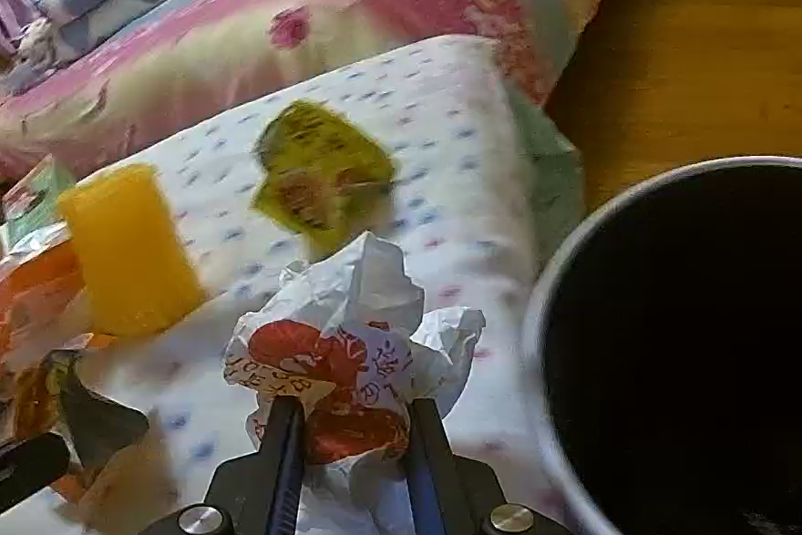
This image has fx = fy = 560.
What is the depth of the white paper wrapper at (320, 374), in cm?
11.9
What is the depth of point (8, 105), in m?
1.67
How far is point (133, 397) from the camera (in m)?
0.24
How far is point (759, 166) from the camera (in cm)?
20.0
